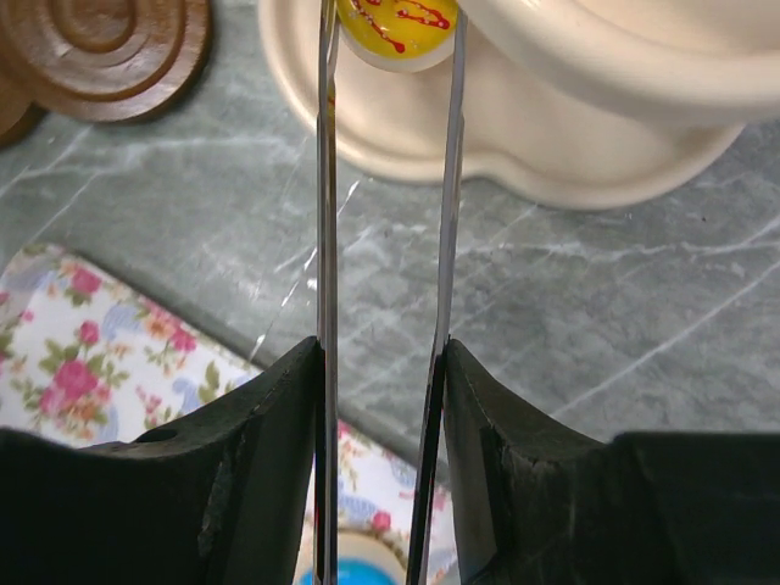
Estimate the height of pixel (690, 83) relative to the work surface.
6.0 inches

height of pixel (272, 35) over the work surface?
0.6 inches

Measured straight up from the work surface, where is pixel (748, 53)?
5.9 inches

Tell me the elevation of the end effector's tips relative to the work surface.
4.7 inches

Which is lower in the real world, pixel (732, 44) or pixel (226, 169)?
pixel (226, 169)

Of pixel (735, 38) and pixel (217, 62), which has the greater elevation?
pixel (735, 38)

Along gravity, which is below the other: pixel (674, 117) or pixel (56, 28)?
pixel (56, 28)

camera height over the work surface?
10.4 inches

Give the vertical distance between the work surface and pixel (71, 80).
0.7 inches

